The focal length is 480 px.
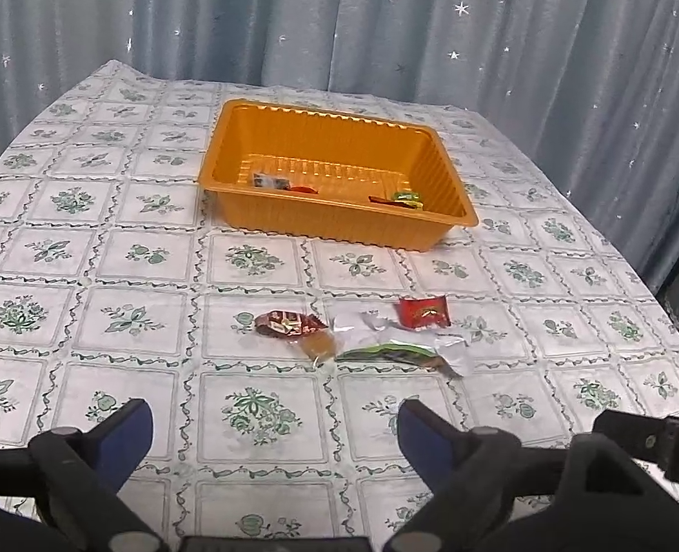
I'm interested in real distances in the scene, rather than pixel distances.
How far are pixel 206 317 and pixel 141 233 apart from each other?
13.4 cm

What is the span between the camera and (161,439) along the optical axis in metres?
0.28

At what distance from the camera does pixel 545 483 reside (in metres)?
0.09

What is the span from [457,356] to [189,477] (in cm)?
22.5

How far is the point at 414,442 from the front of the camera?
0.12 metres

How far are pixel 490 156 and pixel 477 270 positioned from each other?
342mm

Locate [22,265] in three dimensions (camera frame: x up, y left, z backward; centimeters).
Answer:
(1.2, 29.1, -37.7)

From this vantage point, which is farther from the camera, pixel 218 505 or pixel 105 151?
pixel 105 151

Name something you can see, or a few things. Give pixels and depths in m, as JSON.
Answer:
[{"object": "orange tray", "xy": [443, 165], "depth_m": 0.544}, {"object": "small amber sweet", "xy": [319, 347], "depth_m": 0.368}, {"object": "dark red candy", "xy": [288, 324], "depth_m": 0.372}, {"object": "red packet", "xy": [424, 312], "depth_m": 0.416}, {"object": "table", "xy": [134, 326], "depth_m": 0.353}]

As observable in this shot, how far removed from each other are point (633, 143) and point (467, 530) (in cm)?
147.4

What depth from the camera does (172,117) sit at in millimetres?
668

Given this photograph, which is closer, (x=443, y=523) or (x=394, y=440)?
(x=443, y=523)

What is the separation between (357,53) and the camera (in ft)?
2.92

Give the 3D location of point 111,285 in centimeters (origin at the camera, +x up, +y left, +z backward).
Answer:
(-0.7, 19.5, -38.2)

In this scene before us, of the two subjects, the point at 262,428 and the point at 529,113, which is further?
the point at 529,113

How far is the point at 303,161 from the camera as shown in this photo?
23.99 inches

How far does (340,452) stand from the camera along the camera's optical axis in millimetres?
308

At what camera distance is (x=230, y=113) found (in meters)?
0.54
